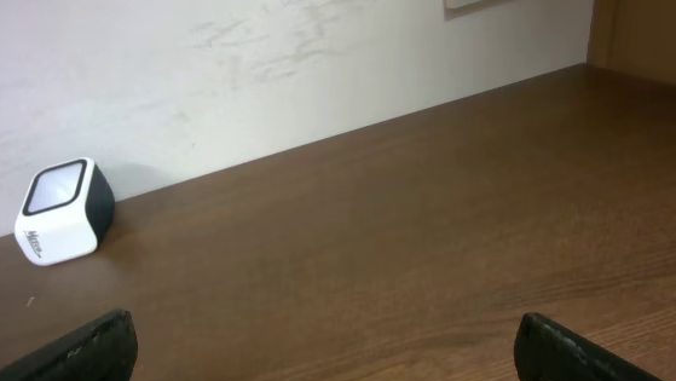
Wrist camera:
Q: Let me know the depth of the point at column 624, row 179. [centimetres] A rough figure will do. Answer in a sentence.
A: The camera sees the point at column 624, row 179 at a depth of 38 centimetres.
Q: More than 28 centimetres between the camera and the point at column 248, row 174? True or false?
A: true
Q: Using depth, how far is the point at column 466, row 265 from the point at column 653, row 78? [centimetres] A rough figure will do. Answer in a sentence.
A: Measured in 3D, the distance from the point at column 466, row 265 to the point at column 653, row 78 is 46 centimetres.
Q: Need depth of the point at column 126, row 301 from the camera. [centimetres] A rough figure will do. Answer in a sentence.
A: Measured from the camera, the point at column 126, row 301 is 39 centimetres away.
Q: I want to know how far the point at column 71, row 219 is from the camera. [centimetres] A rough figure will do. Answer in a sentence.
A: The distance from the camera to the point at column 71, row 219 is 46 centimetres.
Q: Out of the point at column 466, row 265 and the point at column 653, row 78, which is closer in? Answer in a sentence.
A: Weighing the point at column 466, row 265 against the point at column 653, row 78 for camera distance, the nearer is the point at column 466, row 265.
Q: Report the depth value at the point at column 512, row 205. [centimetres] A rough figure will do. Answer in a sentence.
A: The point at column 512, row 205 lies at roughly 39 centimetres from the camera.
